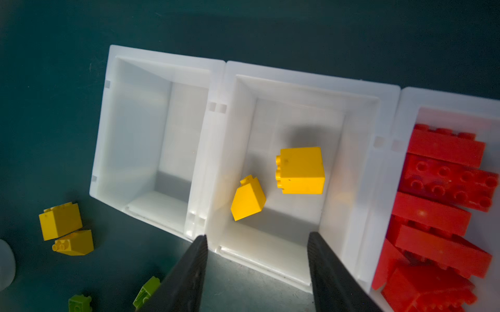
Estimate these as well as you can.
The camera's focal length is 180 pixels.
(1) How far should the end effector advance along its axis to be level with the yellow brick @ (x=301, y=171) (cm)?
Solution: 6.5
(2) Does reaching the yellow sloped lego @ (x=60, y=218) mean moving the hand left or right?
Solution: left
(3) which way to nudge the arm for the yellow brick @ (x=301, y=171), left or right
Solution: right
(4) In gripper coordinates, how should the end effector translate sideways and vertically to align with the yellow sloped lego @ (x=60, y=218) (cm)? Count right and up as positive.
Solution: (-28.8, -12.7)
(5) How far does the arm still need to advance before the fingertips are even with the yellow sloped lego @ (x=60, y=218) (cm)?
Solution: 13.1
